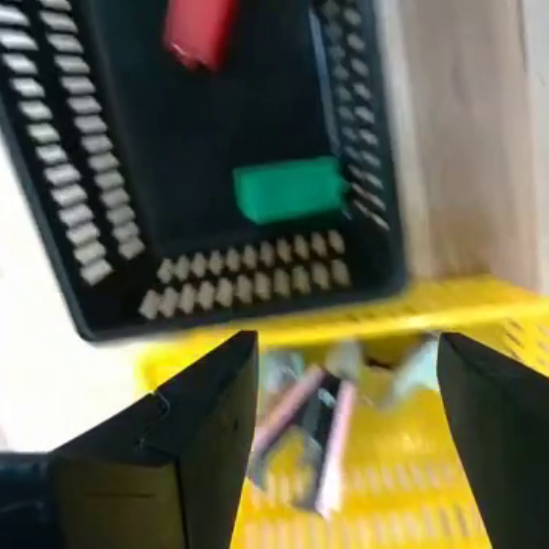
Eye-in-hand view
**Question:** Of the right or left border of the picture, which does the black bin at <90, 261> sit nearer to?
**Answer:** left

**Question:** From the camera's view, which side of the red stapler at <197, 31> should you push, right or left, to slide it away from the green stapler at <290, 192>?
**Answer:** right

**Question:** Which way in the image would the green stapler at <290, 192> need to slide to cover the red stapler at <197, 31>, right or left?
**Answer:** left

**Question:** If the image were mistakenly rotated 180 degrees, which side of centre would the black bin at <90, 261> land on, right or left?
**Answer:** right

